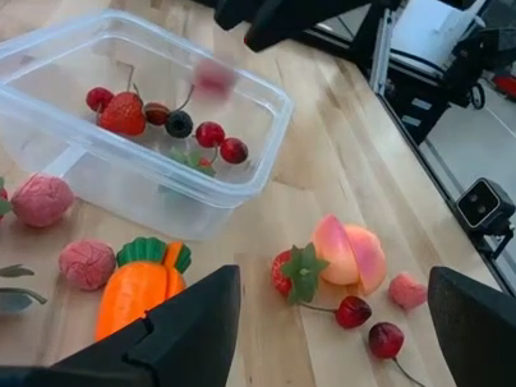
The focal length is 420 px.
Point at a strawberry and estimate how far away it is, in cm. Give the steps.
Position in the image: (123, 121)
Endpoints: (101, 114), (143, 114)
Apparent span = 143 - 101 = 42 px
Physical span ≈ 3.0 cm
Depth = focal length × physical span / apparent span = 420 × 3.0 / 42 = 30.0 cm
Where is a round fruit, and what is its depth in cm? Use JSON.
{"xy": [211, 136], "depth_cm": 35.0}
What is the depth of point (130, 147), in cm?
21.7
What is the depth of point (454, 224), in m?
0.457
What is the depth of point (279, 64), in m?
0.593
